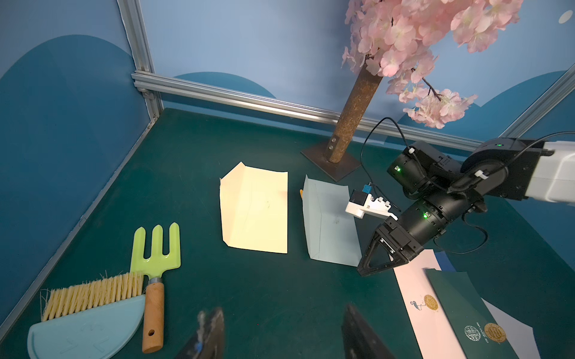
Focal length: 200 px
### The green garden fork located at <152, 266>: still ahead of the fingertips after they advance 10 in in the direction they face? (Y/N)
N.

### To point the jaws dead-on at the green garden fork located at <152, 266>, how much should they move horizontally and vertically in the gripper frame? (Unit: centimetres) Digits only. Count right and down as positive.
-20.6, 14.8

